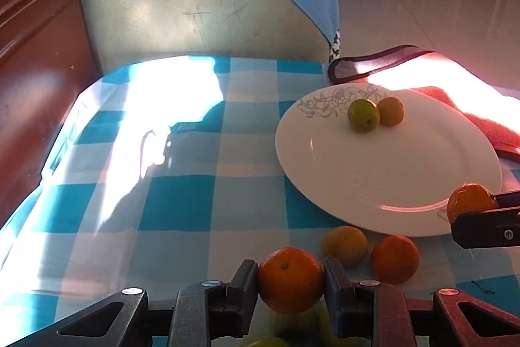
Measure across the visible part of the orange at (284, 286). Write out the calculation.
Real span ≈ 2.6 cm
Edges: (267, 304), (313, 258)
Span in pixels = √((313 - 267)² + (304 - 258)²) = 65 px
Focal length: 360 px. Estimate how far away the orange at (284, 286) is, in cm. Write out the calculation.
Distance from the camera = focal length × real span / span in pixels = 360 × 2.6 / 65 = 14.4 cm
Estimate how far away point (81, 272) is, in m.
0.224
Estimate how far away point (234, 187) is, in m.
0.288
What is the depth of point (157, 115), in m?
0.356
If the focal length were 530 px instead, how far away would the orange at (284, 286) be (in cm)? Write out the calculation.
Distance from the camera = focal length × real span / span in pixels = 530 × 2.6 / 65 = 21.2 cm
